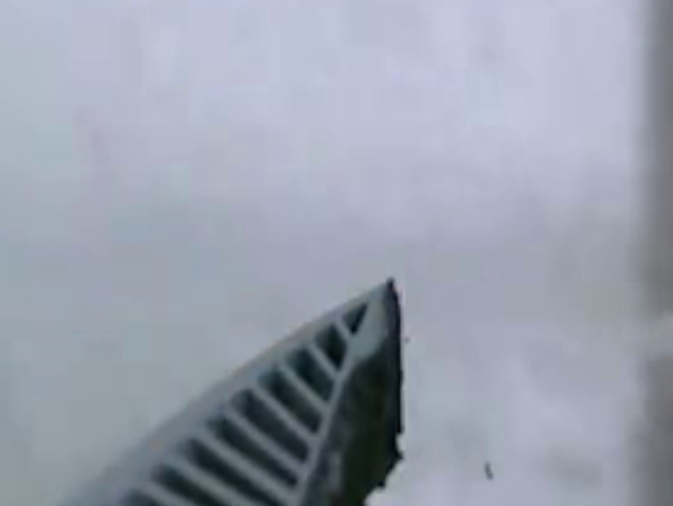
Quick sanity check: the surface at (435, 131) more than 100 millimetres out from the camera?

yep

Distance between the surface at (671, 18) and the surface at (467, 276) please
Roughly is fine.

In the real scene, the surface at (671, 18) and the surface at (467, 276) are separated by 46 millimetres, point to point.

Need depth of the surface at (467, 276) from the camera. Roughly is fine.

The surface at (467, 276) sits 150 millimetres from the camera.

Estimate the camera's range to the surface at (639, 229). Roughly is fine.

Relative to the camera, the surface at (639, 229) sits at a depth of 148 millimetres.

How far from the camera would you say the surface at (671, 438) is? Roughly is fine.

The surface at (671, 438) appears at a camera distance of 147 millimetres.

